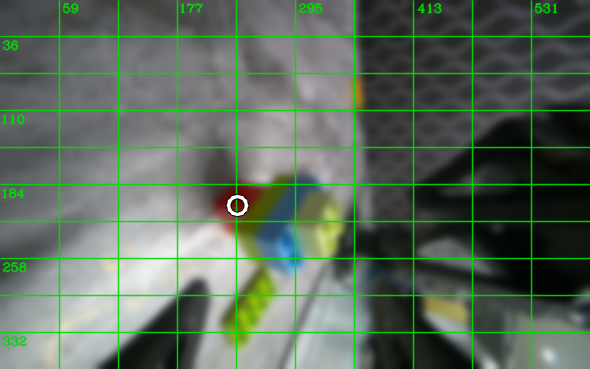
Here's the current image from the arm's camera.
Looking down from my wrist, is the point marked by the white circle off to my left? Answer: yes
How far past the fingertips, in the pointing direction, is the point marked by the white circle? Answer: 7.6cm from the fingertips.
